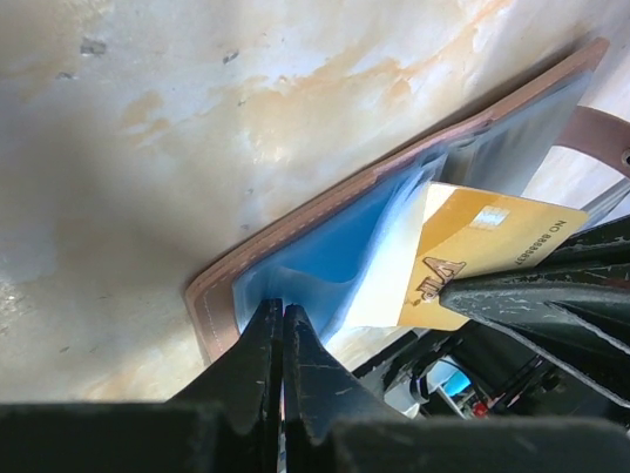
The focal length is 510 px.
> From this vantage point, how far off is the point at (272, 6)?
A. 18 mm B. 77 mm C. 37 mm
B.
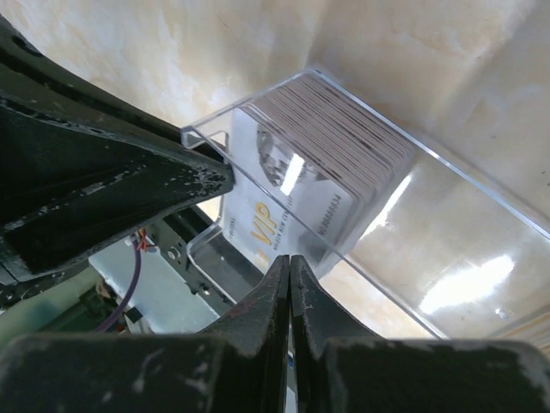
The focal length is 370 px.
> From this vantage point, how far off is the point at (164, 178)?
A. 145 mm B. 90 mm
A.
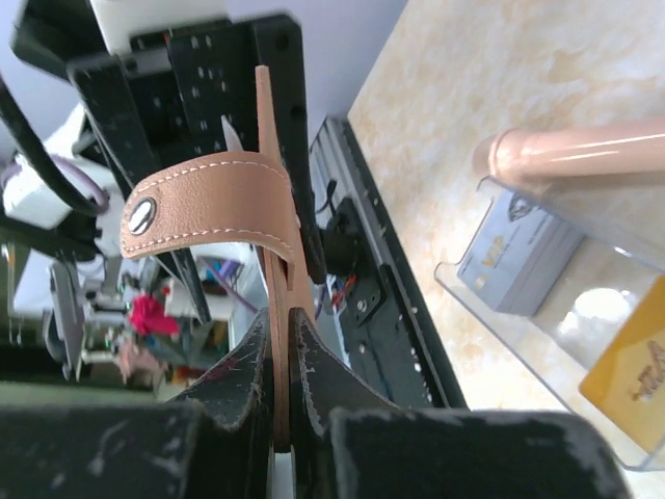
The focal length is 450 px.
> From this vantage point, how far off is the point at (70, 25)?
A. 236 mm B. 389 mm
A.
